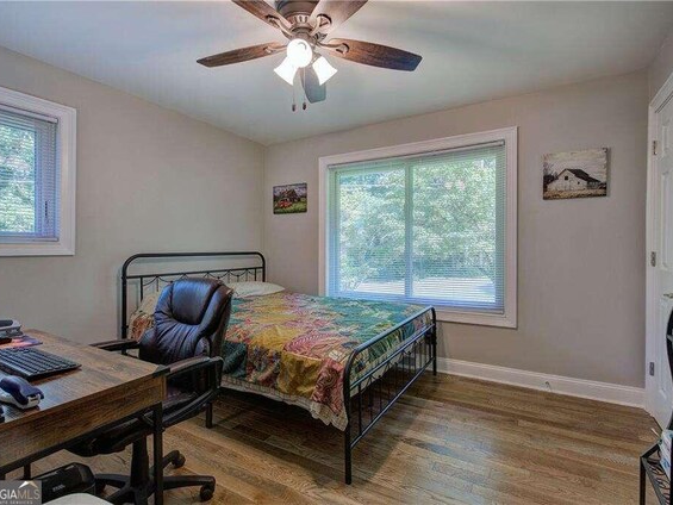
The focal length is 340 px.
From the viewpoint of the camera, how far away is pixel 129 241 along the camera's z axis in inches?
119

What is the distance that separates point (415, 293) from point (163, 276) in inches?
95.6

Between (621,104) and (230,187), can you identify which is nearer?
(621,104)

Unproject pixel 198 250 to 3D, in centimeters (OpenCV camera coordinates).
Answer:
(-142, -2, 358)

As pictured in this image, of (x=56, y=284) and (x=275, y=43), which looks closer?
(x=275, y=43)

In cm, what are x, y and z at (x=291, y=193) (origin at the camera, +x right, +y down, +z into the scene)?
(-54, -71, 413)

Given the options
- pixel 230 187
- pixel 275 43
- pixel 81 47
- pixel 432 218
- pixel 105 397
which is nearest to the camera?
pixel 105 397

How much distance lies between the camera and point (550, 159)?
2711 millimetres

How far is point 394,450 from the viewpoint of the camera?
2.01 m

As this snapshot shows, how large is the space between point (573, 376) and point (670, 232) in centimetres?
129

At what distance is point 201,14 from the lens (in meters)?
1.94

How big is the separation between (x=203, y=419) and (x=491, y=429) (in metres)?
1.97

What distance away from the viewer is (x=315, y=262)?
396 cm

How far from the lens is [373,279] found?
3669 mm

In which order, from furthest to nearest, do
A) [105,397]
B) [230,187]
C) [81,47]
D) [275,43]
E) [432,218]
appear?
[230,187] > [432,218] > [81,47] > [275,43] > [105,397]

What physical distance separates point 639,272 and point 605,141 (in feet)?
3.34

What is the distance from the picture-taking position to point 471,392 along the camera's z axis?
109 inches

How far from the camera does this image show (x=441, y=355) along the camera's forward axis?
3.22 metres

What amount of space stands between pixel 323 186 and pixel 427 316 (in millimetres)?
1844

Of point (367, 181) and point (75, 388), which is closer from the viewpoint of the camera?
point (75, 388)

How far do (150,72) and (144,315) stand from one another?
6.09ft

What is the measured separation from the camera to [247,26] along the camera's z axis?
2041 mm

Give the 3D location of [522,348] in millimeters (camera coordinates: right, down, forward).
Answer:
(1597, 821, 2854)
